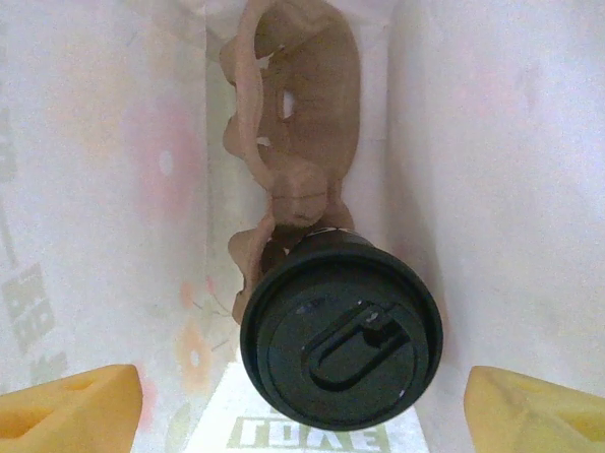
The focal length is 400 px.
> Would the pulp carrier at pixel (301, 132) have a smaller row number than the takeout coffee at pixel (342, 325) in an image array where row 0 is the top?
Yes
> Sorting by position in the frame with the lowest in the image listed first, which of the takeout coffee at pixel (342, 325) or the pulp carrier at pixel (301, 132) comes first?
The takeout coffee
